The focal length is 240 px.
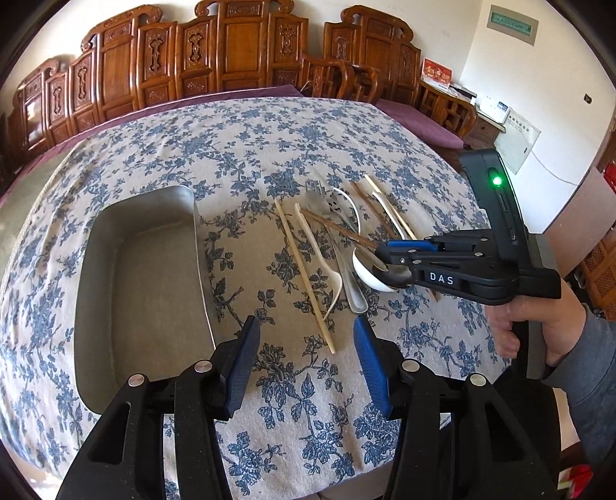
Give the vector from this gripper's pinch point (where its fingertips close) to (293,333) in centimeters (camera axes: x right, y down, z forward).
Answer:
(-1.2, 2.7, 6.9)

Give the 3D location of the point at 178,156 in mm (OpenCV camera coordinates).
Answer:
(-223, -182, 336)

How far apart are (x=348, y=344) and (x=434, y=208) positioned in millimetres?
276

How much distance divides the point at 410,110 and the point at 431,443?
1549 millimetres

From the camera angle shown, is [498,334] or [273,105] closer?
[498,334]

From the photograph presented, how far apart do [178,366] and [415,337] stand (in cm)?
22.1

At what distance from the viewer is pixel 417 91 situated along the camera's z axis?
117.7 centimetres

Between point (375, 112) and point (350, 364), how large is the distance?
0.733 m

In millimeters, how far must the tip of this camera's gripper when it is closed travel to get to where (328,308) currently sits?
88

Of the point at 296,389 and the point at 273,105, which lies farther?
the point at 273,105

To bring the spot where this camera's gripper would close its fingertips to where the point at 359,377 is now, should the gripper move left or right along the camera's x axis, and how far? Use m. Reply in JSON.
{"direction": "right", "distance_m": 0.044}

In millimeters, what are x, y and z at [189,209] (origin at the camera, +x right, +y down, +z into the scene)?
(-130, -58, 234)

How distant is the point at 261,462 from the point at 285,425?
3.8 centimetres

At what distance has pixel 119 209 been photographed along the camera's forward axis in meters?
0.196

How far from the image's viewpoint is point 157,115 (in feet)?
1.535

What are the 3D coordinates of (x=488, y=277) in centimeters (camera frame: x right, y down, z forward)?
(12.2, 1.0, 12.5)

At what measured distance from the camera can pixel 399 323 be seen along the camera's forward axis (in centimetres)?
21.7

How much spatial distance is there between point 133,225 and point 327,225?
23.4 centimetres

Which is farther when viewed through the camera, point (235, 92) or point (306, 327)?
point (235, 92)

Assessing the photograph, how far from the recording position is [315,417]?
6.22 inches

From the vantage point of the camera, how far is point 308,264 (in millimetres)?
245

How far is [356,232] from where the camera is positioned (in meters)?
0.280

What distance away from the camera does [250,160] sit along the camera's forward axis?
1.138 ft

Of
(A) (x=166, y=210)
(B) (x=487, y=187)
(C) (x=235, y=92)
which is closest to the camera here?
(B) (x=487, y=187)

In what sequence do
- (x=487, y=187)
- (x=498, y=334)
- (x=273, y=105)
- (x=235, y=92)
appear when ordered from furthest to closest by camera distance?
(x=235, y=92) → (x=273, y=105) → (x=498, y=334) → (x=487, y=187)

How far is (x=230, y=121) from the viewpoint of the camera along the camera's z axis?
1.448ft

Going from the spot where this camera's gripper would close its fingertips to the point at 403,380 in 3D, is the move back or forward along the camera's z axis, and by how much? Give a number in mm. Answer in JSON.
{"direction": "back", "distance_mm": 65}
